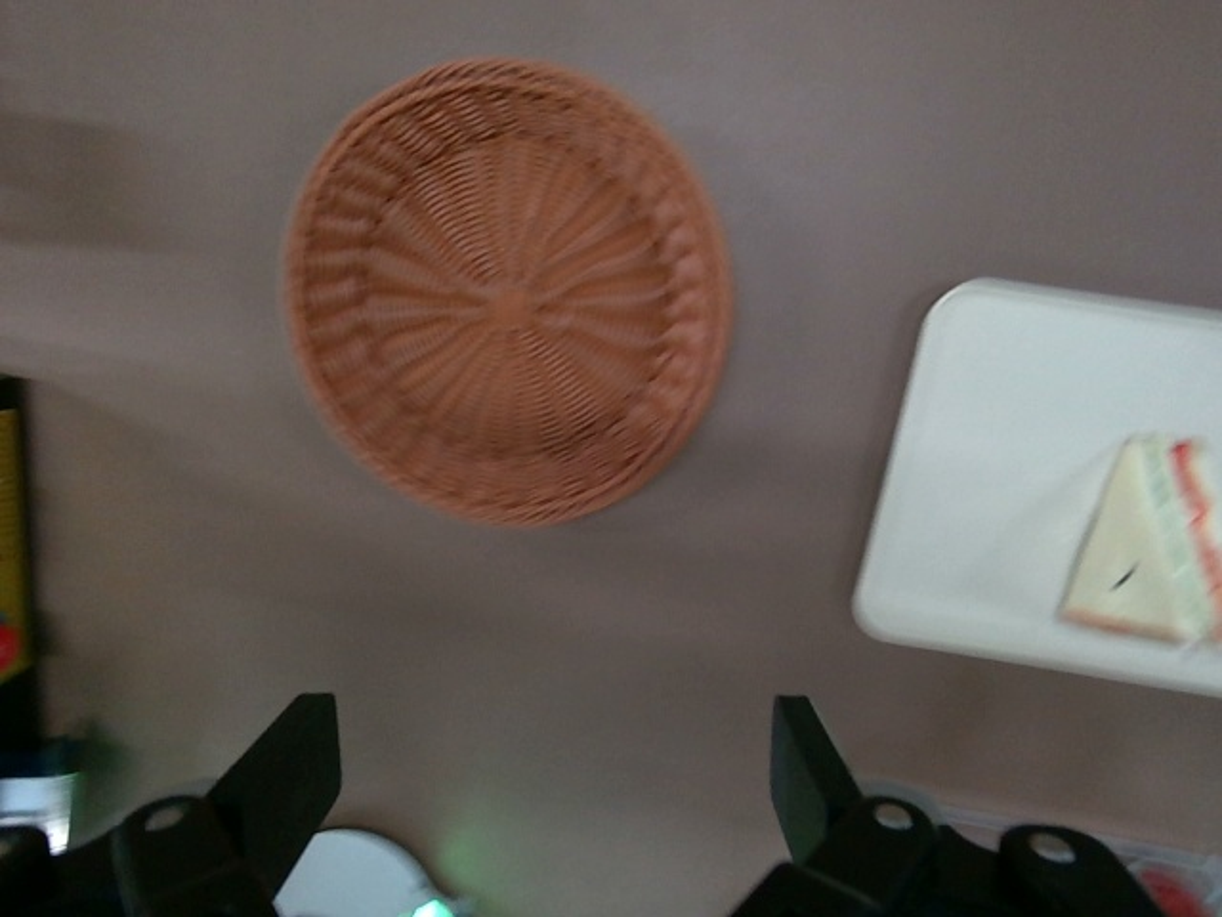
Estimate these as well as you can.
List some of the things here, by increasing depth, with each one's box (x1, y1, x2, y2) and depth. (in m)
1. brown wicker basket: [286, 59, 731, 525]; 0.512 m
2. white rectangular tray: [853, 279, 1222, 695]; 0.513 m

